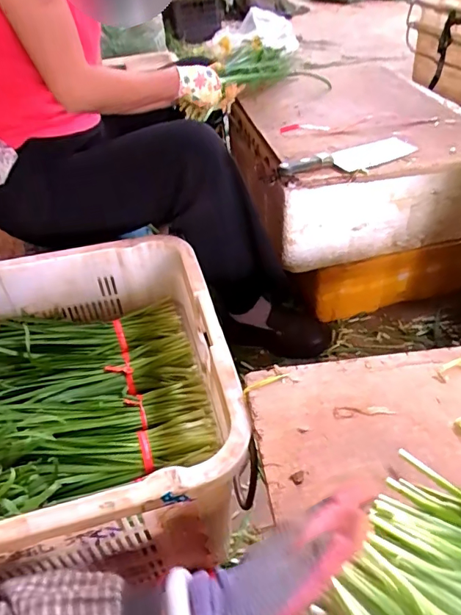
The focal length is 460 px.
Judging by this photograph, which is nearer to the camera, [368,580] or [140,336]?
[368,580]

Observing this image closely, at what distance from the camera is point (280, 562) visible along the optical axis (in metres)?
0.301

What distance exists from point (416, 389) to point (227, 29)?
246.7 cm

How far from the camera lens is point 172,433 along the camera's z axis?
64.6 centimetres

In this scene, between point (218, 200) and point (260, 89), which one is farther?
point (260, 89)

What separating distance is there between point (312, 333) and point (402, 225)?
30.3 cm

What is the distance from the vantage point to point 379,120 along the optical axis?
100.3 centimetres

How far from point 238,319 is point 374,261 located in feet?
1.086

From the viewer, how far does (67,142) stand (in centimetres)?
94.4

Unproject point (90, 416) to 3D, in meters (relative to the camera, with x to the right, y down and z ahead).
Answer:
(-0.200, 0.156, 0.663)

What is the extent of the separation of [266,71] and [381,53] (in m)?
1.795

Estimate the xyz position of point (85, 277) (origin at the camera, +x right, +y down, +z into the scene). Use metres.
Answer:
(-0.253, -0.053, 0.809)

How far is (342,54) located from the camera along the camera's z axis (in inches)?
98.27

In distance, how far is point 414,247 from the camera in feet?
3.449

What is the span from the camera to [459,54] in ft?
5.185

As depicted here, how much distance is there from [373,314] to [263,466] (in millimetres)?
749

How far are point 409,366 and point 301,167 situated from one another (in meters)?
0.405

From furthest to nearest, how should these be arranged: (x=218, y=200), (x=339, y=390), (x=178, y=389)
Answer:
(x=218, y=200), (x=178, y=389), (x=339, y=390)

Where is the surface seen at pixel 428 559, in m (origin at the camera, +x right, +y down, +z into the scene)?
(0.141, 0.179, 0.331)

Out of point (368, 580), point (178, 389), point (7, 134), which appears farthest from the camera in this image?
point (7, 134)

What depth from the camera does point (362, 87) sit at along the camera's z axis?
108.9 centimetres

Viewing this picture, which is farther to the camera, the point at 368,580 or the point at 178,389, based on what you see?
the point at 178,389

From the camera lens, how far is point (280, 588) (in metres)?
0.285
